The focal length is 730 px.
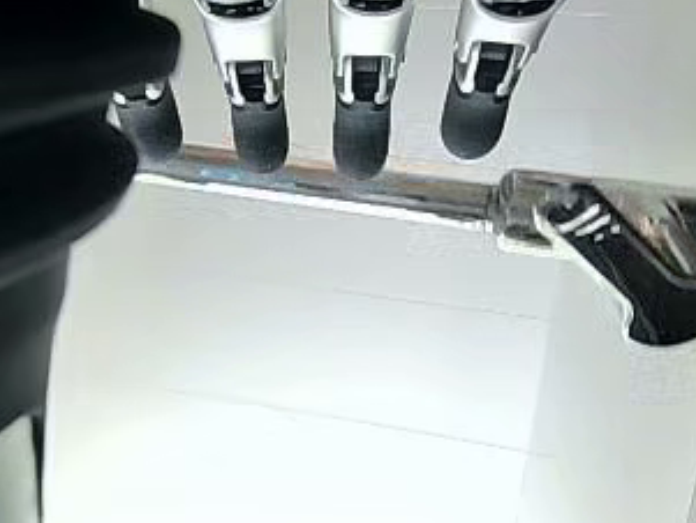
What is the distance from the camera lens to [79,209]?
0.200 feet

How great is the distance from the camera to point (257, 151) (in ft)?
0.716

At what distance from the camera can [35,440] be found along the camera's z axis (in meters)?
0.074

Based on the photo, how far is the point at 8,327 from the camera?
0.061m

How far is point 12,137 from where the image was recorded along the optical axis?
0.056 meters

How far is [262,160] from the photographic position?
21.8 centimetres

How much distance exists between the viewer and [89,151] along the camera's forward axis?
62mm
